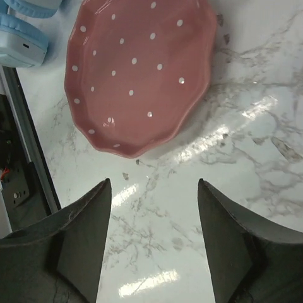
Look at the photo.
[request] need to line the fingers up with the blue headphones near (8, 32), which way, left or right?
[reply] left
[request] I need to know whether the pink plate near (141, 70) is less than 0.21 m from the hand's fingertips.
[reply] yes
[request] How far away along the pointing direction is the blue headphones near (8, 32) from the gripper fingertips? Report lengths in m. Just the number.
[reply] 0.219
